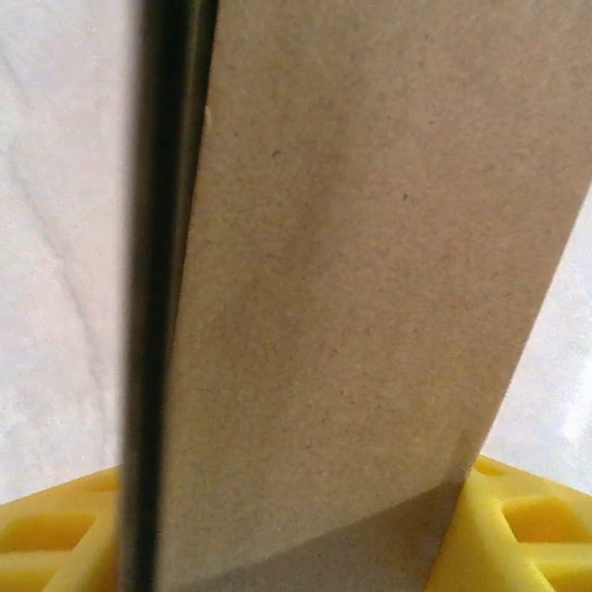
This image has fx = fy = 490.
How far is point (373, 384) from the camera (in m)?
0.07
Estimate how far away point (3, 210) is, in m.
0.28
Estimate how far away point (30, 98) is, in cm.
26.8
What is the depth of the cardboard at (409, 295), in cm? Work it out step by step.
Physical size ≈ 4.6 cm
Opposite edges: (186, 265), (536, 312)
Apparent size = √((536 − 186)² + (312 − 265)²) = 353 px
Distance from the camera = focal length × physical size / apparent size = 490 × 4.6 / 353 = 6.4 cm
